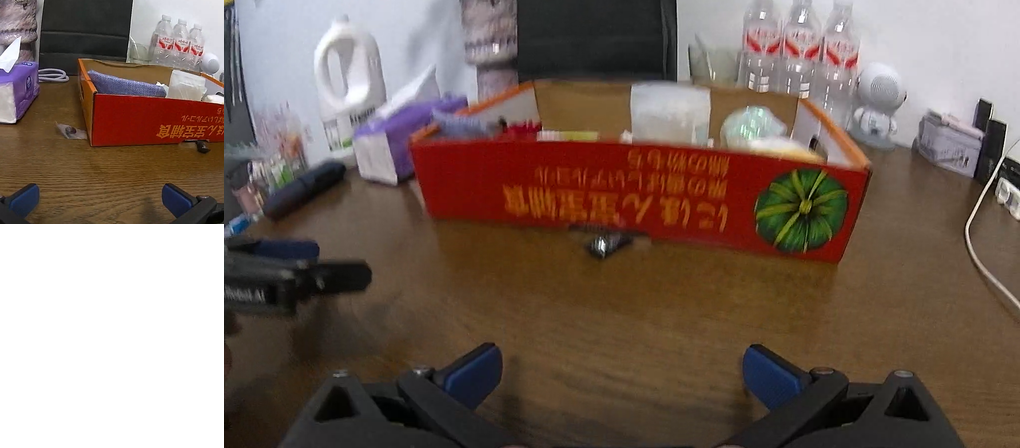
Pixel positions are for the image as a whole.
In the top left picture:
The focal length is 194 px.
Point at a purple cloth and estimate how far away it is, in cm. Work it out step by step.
Position in the image: (125, 87)
Opposite edges: (91, 81), (166, 95)
Size in pixels = sqrt((166 - 91)^2 + (95 - 81)^2) = 76 px
Actual size: about 9.3 cm
Depth = focal length * actual size / size in pixels = 194 * 9.3 / 76 = 23.7 cm
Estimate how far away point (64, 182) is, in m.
0.188
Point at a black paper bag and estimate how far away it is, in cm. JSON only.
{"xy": [86, 18], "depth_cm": 46.5}
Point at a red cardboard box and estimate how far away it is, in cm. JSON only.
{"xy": [154, 124], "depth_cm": 23.9}
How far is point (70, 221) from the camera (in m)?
0.151
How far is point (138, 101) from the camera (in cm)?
21.6
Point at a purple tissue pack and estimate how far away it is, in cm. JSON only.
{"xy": [1, 96], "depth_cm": 24.6}
